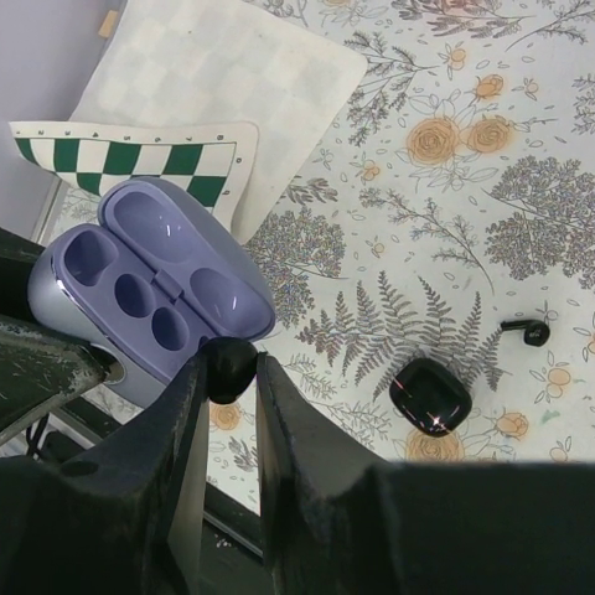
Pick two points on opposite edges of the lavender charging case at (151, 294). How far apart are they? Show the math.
True size ≈ 5.0 cm
Edge pixels: (95, 346), (224, 229)
Size in pixels = √((224 − 95)² + (346 − 229)²) = 174 px
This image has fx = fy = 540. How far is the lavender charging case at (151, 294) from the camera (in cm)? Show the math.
Depth = focal length × true size / size in pixels = 540 × 5.0 / 174 = 15.5 cm
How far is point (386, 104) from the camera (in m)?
0.45
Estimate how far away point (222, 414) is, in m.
0.48
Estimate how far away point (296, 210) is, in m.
0.47
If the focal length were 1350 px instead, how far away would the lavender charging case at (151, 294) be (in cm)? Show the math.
Depth = focal length × true size / size in pixels = 1350 × 5.0 / 174 = 38.8 cm
